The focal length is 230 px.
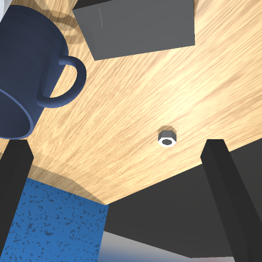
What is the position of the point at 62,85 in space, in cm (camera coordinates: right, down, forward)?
(-9.6, -6.5, 31.6)

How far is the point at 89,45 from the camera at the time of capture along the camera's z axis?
210 millimetres

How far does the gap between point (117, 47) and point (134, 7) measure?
39mm

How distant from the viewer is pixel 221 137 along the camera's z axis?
36.1cm

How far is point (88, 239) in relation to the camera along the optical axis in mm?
643

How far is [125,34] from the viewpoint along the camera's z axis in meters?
0.196

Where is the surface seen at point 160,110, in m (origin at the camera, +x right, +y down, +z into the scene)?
(0.042, -0.030, 0.329)

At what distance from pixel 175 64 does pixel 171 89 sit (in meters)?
0.038

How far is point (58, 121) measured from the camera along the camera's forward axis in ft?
1.274

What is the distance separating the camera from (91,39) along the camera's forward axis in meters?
0.205

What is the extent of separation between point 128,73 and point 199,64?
84 mm

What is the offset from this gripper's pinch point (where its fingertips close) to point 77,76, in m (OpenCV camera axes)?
(-0.046, -0.065, 0.100)

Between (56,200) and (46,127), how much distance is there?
31.5 centimetres

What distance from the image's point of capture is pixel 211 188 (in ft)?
0.389

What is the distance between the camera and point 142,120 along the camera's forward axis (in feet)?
1.161

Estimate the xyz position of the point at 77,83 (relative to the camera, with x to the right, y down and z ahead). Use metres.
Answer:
(-0.052, -0.047, 0.220)

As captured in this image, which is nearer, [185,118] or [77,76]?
[77,76]

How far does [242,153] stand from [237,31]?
1.760 meters

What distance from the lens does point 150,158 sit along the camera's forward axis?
1.449ft

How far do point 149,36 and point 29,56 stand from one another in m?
0.110

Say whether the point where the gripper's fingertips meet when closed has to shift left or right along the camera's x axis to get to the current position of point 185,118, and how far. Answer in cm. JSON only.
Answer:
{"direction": "right", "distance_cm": 8.8}
